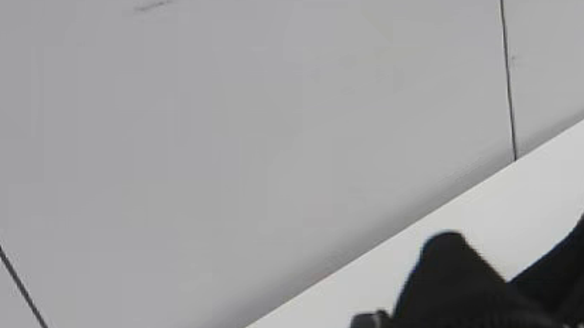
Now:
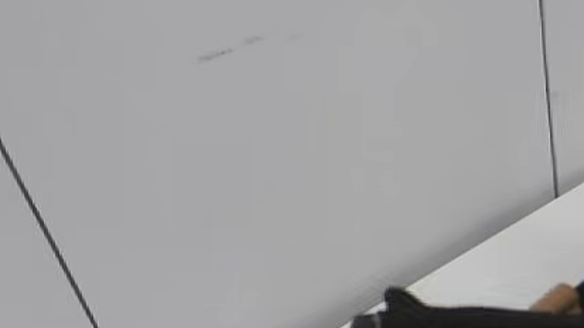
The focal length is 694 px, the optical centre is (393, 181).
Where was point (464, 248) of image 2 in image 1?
[421, 214]
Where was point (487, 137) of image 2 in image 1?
[443, 100]
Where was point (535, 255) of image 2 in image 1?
[492, 220]
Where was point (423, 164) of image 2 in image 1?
[377, 128]
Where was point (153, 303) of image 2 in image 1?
[91, 277]
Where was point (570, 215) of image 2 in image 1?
[528, 179]
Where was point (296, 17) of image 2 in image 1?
out of view
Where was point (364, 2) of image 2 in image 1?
out of view
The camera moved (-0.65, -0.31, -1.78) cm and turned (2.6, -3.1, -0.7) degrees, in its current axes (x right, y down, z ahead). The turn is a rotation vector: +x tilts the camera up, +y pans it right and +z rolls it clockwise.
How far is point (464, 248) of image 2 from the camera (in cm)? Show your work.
In image 1: (421, 214)
Lens distortion: small
With the camera's turn undone = (421, 214) rotated by (-2.6, 3.1, 0.7) degrees = (458, 246)
Disparity in x = 458 − 464 = -6 px, too small to triangulate
Depth by eye ≈ 60.7 cm
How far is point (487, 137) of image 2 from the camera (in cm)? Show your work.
In image 1: (443, 100)
Lens distortion: small
With the camera's turn undone = (443, 100) rotated by (-2.6, 3.1, 0.7) degrees = (481, 132)
Disparity in x = 481 − 487 = -6 px, too small to triangulate
Depth by eye ≈ 57.8 cm
